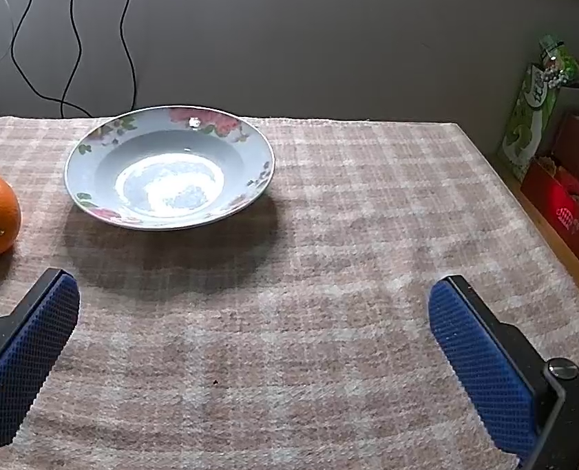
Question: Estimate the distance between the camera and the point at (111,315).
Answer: roughly 26.0 cm

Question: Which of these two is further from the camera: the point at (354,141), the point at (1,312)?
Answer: the point at (354,141)

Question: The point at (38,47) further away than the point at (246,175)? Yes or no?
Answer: yes

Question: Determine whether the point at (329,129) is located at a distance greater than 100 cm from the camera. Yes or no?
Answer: no

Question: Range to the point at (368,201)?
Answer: roughly 37.5 cm

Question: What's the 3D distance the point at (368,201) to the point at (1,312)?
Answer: roughly 30.9 cm

